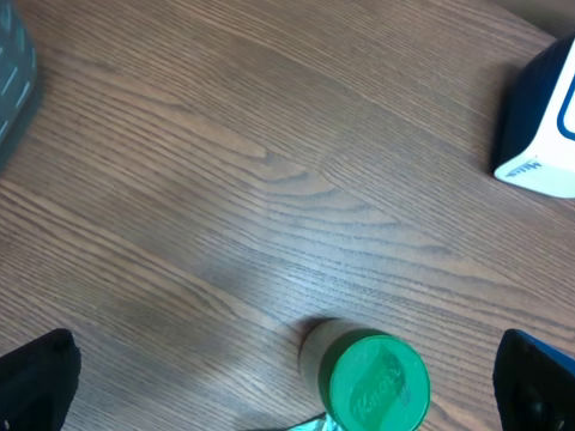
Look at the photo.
**Question:** Of the point at (x=489, y=398) and the point at (x=177, y=405), which lies nearer to the camera? Use a full sentence.
**Answer:** Of the two, the point at (x=489, y=398) and the point at (x=177, y=405), the one nearest the camera is the point at (x=177, y=405).

**Question:** How far is the point at (x=326, y=171) from where the picture was taken? Use a full sentence.
**Answer:** Seen from the camera, the point at (x=326, y=171) lies at a depth of 13.5 in.

**Question:** Straight-line distance, the point at (x=176, y=194) to the point at (x=243, y=240)? Use a full sentence.
**Answer:** The vector from the point at (x=176, y=194) to the point at (x=243, y=240) has a length of 2.6 in.

**Question:** Depth to the point at (x=399, y=146), please. Use a full sentence.
**Answer:** From the lens, the point at (x=399, y=146) is about 14.2 in away.

**Question:** Can you measure the point at (x=399, y=146) to the point at (x=422, y=26)? Use a full sentence.
**Answer:** The distance from the point at (x=399, y=146) to the point at (x=422, y=26) is 5.0 in.

**Question:** What distance separates the point at (x=176, y=194) from the camera? Use a full sentence.
**Answer:** Seen from the camera, the point at (x=176, y=194) lies at a depth of 12.4 in.

**Question:** Camera-wise, the point at (x=422, y=26) or the point at (x=243, y=240), which is closer? Use a full sentence.
**Answer:** For the point at (x=422, y=26) versus the point at (x=243, y=240), closer to the camera is the point at (x=243, y=240).

